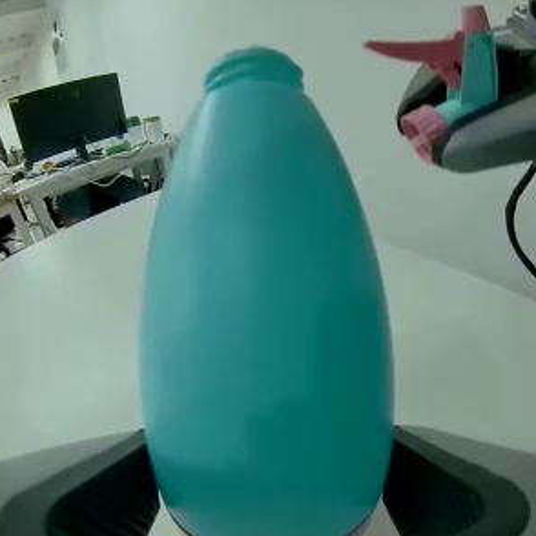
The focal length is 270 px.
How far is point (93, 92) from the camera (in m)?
1.116
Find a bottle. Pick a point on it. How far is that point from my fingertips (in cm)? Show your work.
Where the fingertips would meet: pixel (291, 425), depth ≈ 11.0 cm
Bottle: pixel (267, 392), depth ≈ 5.2 cm
Ahead = object depth − fingertip depth = 5.2 − 11.0 = -5.8 cm
Right of the fingertips ≈ -0.9 cm
Down from the fingertips ≈ -3.5 cm
Total distance = √(ahead² + right² + down²) = √((-5.8)² + (-0.9)² + (-3.5)²) = 6.8 cm
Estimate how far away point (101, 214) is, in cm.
50.7
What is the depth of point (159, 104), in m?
1.492
